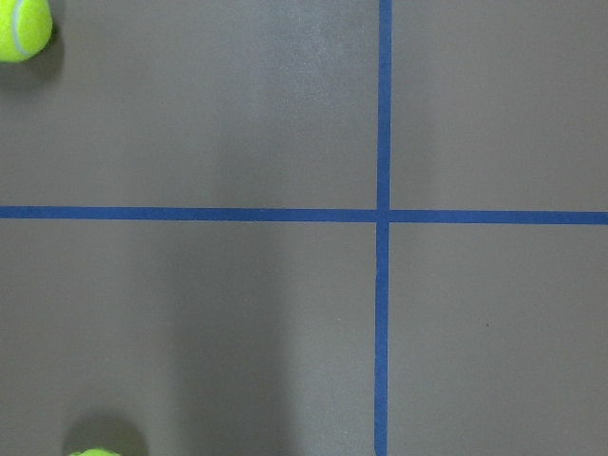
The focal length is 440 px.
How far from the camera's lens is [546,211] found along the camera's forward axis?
34.3cm

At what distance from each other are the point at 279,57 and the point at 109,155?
0.519ft

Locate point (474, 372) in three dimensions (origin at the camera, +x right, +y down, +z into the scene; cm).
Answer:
(13.3, 11.5, 34.2)

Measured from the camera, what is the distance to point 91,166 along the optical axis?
0.354 meters

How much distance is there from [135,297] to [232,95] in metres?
0.180

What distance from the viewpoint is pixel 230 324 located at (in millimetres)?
349

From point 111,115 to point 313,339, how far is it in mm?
243

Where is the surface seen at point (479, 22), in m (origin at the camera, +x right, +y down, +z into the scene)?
(0.139, -0.162, 0.348)

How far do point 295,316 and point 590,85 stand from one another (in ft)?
0.972

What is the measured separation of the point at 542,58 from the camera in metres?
0.346

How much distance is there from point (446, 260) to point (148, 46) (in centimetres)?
29.4

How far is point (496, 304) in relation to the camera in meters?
0.343

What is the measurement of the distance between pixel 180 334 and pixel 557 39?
0.380 metres

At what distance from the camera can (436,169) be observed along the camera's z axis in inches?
13.64

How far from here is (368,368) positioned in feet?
1.132

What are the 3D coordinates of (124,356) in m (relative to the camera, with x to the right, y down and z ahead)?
(-0.144, 0.104, 0.351)

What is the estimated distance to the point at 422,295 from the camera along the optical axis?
1.130ft

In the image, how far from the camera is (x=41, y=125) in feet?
1.168
